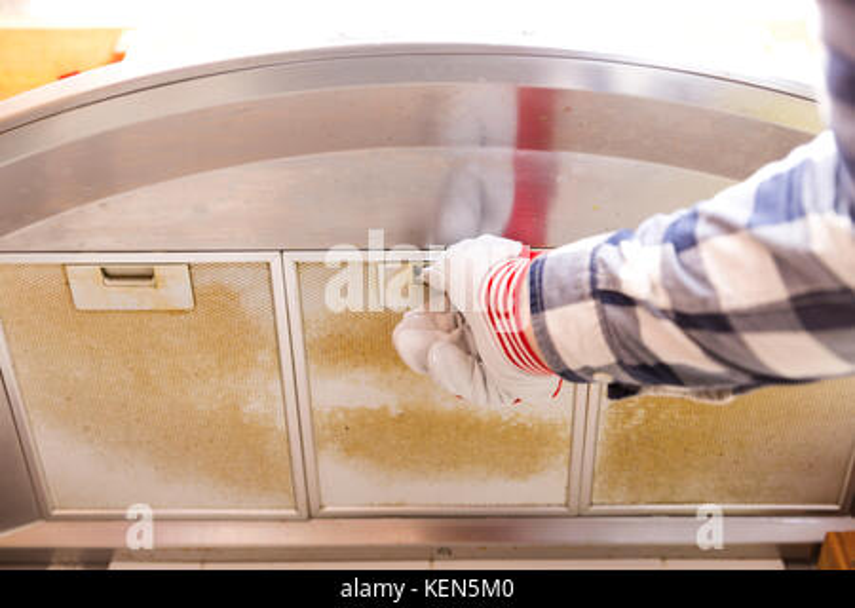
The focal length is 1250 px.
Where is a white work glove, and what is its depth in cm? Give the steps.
Position in the image: (477, 327)
Edges: (456, 244), (496, 405)
Size in the image = √((496 - 456)² + (405 - 244)²) = 166 px
True size ≈ 12.5 cm
Distance from the camera = focal length × true size / size in the image = 1250 × 12.5 / 166 = 94.1 cm
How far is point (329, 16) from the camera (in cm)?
106.9
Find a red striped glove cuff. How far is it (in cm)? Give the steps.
Position in the image: (512, 314)
Edges: (500, 265), (525, 371)
Size in the image = √((525 - 500)² + (371 - 265)²) = 109 px
True size ≈ 7.3 cm
Distance from the camera = focal length × true size / size in the image = 1250 × 7.3 / 109 = 83.7 cm
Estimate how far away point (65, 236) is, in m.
1.064
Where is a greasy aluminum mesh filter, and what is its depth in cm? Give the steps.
Position in the image: (415, 420)
Edges: (306, 352), (563, 504)
Size in the image = √((563 - 306)² + (504 - 352)²) = 299 px
True size ≈ 29.1 cm
Distance from the camera = focal length × true size / size in the image = 1250 × 29.1 / 299 = 121.7 cm
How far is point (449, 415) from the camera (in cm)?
120.3
